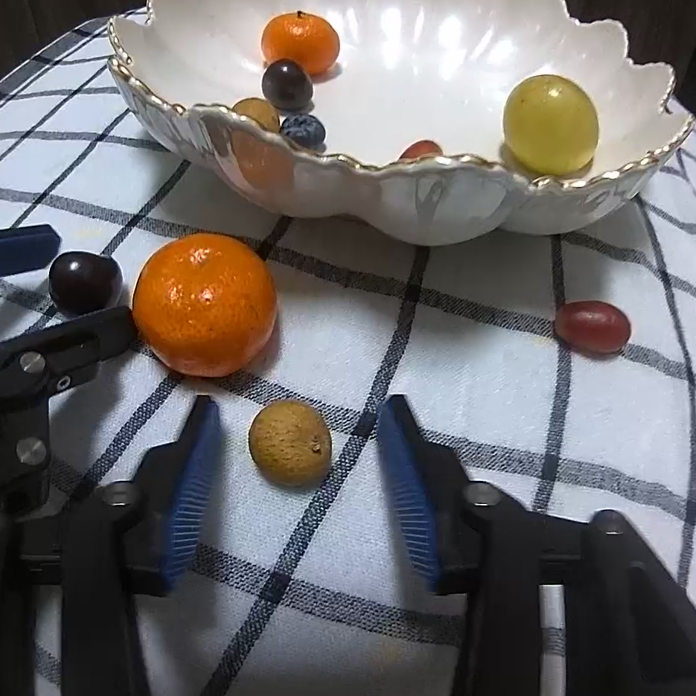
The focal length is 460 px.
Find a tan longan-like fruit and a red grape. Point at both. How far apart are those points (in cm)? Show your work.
Tan longan-like fruit: at (289, 442), depth: about 10.9 cm
Red grape: at (592, 327), depth: about 13.6 cm
Offset in the image plane: about 10.7 cm
Depth offset = 13.6 - 10.9 = 2.7 cm
Straight-line distance = sqrt(offset in the image plane^2 + depth offset^2) = sqrt(10.7^2 + 2.7^2) = 11.0 cm
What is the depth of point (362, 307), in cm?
15.9
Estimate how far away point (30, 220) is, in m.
0.192
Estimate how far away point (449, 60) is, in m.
0.270
